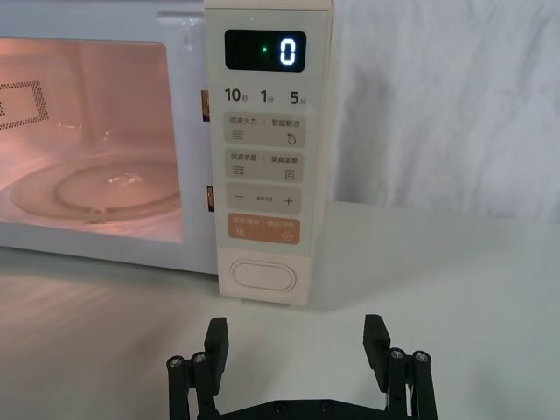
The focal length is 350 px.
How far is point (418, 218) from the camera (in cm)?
49.6
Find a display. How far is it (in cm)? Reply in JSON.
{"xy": [267, 52], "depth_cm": 22.0}
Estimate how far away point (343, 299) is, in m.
0.34
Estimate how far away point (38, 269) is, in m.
0.36
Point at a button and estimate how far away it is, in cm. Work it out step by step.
Position in the image: (263, 276)
Edge pixels: (230, 271), (295, 279)
Size in the image = √((295 - 230)² + (279 - 271)²) = 65 px
Real size ≈ 5.6 cm
Depth = focal length · real size / size in the image = 350 · 5.6 / 65 = 30.2 cm
